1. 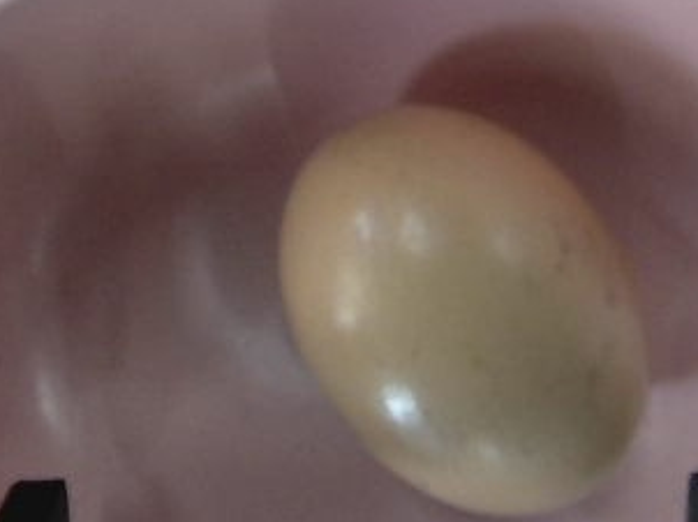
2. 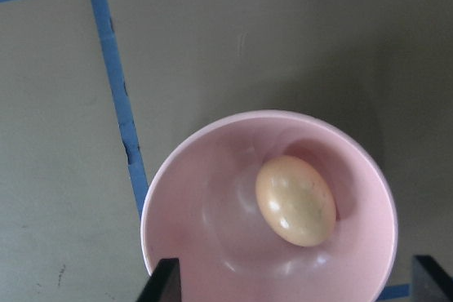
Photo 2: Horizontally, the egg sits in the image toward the right.
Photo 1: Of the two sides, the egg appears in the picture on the right.
